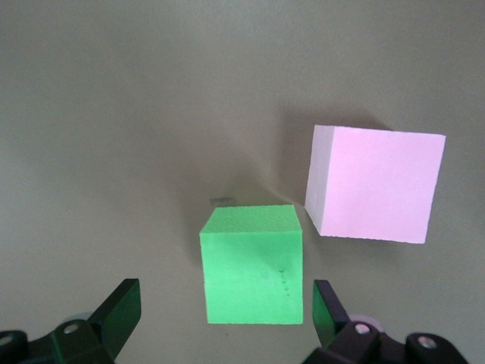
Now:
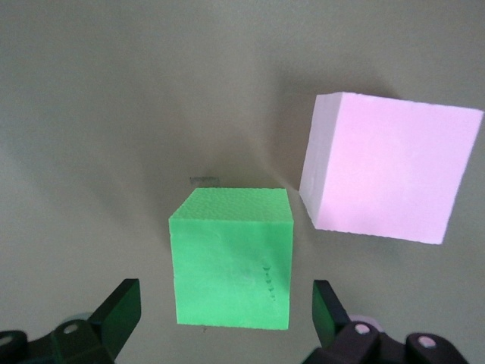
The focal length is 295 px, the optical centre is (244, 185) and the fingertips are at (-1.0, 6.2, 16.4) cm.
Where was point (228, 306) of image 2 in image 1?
[251, 306]
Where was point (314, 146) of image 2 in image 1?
[315, 168]
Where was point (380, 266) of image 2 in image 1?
[379, 267]
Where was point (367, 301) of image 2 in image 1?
[369, 300]
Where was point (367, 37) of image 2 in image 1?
[353, 77]
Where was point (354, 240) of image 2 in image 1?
[353, 243]
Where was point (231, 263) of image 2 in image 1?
[253, 268]
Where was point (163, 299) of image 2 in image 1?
[190, 303]
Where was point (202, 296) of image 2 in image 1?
[229, 298]
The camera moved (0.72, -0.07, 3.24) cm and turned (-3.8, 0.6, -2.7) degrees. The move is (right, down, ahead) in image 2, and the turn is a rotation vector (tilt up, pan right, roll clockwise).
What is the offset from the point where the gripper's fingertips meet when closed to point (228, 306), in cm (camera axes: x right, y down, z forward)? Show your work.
In image 1: (251, 306)
Lens distortion: small
Corrected for the turn = (251, 306) rotated by (3.8, -0.6, 2.7) degrees = (243, 284)
Parallax in y = 284 - 306 = -22 px
Pixels from centre = 284 - 185 = 99 px
Depth = (focal length × move down - pixels from centre × move ahead) / parallax = (295 × (-0.07) - 99 × 3.24) / (-22) = (-20.65 - 320.76) / (-22) = -341.41 / (-22) = 15.5 cm
Right of the camera = (x - centre x) × depth / focal length = (228 - 244) × 15.5 / 295 = -0.8 cm
Down from the camera = (y - centre y) × depth / focal length = (306 - 185) × 15.5 / 295 = 6.4 cm
From the fingertips = (right, down, depth) - fingertips = (-0.8, 6.4, 15.5) - (-1.0, 6.2, 16.4) = (0.2, 0.2, -0.9) cm
If I closed now, would that point be between the fingertips? yes
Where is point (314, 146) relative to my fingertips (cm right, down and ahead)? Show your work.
In image 1: (315, 168)
Lens distortion: small
Corrected for the turn = (315, 168) rotated by (3.8, -0.6, 2.7) degrees = (313, 152)
Parallax in y = 152 - 146 = 6 px, too small to triangulate
Depth ≈ 16.4 cm
Right of the camera = (x - centre x) × depth / focal length = (314 - 244) × 16.4 / 295 = 3.9 cm
Down from the camera = (y - centre y) × depth / focal length = (146 - 185) × 16.4 / 295 = -2.2 cm
From the fingertips = (right, down, depth) - fingertips = (3.9, -2.2, 16.4) - (-1.0, 6.2, 16.4) = (4.9, -8.4, 0.0) cm
If I closed now, would that point be between the fingertips? no
